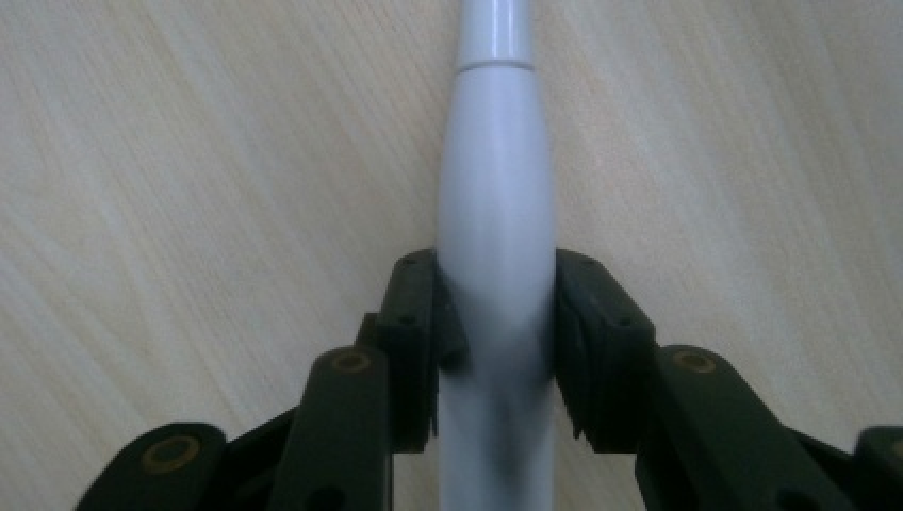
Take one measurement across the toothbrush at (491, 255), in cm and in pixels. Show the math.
Physical size ≈ 2.2 cm
Edges: (437, 255), (552, 255)
Size in pixels = 552 - 437 = 115 px
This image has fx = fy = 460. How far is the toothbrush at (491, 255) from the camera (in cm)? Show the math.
Depth = focal length * physical size / size in pixels = 460 * 2.2 / 115 = 8.8 cm
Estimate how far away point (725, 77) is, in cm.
10.4
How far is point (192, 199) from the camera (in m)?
0.112
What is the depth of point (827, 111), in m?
0.105
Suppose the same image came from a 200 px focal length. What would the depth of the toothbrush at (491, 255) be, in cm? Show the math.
Depth = focal length * physical size / size in pixels = 200 * 2.2 / 115 = 3.8 cm
